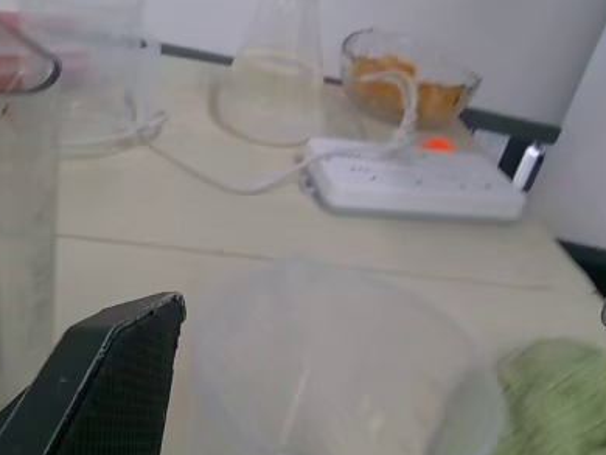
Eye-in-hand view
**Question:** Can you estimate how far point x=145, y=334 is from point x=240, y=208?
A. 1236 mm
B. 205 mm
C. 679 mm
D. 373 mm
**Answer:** D

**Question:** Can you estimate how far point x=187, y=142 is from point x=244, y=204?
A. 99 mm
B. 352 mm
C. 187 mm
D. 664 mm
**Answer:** A

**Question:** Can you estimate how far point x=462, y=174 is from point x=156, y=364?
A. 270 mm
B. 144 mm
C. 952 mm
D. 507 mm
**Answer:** D

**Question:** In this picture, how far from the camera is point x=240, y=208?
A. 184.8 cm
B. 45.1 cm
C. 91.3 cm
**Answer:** B

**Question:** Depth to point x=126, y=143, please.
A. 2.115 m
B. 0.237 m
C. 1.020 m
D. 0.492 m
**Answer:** D

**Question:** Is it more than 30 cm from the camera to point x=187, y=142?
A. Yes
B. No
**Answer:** A

